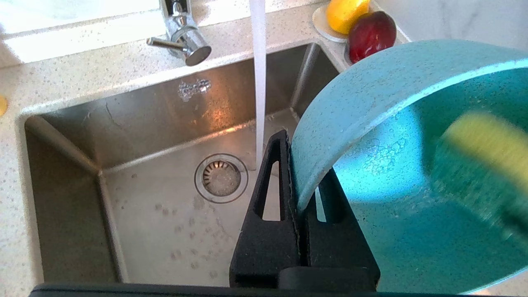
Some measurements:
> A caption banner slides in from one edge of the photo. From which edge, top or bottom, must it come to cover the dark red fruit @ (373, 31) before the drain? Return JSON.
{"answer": "top"}
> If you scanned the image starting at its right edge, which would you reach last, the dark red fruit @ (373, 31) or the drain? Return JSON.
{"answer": "the drain"}
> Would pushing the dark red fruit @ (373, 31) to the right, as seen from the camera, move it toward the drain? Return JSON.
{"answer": "no"}
